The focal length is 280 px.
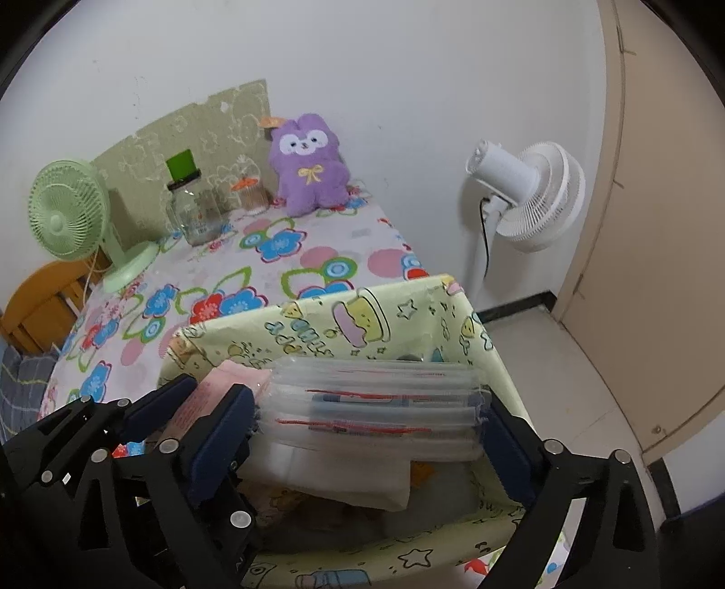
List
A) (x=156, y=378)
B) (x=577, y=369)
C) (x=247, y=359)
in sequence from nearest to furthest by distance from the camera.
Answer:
(x=247, y=359) → (x=156, y=378) → (x=577, y=369)

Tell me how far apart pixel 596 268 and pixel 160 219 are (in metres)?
1.442

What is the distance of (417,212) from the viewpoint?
70.2cm

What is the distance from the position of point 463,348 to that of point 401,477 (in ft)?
0.260

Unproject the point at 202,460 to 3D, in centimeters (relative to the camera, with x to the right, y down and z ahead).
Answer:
(-4.6, 4.4, 6.3)

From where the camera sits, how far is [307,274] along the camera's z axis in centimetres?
35.3

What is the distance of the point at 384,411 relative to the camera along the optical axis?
104 millimetres

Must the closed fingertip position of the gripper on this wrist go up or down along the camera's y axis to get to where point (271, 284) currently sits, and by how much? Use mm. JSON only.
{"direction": "up", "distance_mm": 70}

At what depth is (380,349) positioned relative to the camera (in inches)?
7.68

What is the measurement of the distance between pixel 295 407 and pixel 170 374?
10.0 centimetres

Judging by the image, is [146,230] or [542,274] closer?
[146,230]

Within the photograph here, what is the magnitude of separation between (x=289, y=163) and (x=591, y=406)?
129.6 centimetres

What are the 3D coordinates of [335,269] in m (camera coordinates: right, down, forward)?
(-0.031, -0.052, 0.353)

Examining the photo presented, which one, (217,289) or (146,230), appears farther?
(146,230)

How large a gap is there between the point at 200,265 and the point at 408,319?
39.2 cm

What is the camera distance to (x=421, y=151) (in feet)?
1.924

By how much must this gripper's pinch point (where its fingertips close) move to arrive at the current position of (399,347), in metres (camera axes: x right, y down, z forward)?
(0.027, -0.010, 0.068)

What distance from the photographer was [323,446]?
0.107 metres

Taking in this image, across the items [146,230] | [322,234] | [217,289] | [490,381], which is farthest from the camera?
[146,230]

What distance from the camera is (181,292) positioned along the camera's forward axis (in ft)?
1.212

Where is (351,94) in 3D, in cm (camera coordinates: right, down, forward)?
(-1.8, -45.9, 46.2)

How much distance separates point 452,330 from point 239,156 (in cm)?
57.8

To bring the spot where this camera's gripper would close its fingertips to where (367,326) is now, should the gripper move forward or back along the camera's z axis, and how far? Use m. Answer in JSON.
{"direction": "forward", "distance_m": 0.052}

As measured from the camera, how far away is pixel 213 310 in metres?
0.327

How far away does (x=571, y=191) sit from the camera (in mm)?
401

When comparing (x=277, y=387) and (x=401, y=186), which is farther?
(x=401, y=186)

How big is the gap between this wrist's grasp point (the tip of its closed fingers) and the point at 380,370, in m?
0.019
